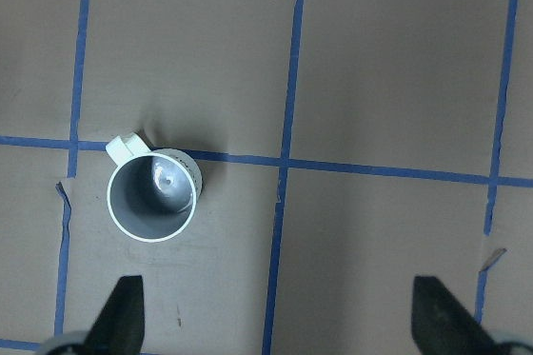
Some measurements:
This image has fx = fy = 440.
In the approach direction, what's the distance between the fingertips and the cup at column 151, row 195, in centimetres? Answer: The cup at column 151, row 195: 33.3 cm.
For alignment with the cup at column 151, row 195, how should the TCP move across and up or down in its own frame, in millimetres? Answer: You'd move 115 mm to the left and 57 mm down.
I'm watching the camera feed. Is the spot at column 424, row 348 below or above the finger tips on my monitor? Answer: In the camera image, the spot at column 424, row 348 is below the finger tips.
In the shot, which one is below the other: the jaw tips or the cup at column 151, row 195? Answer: In the shot, the jaw tips are below the cup at column 151, row 195.
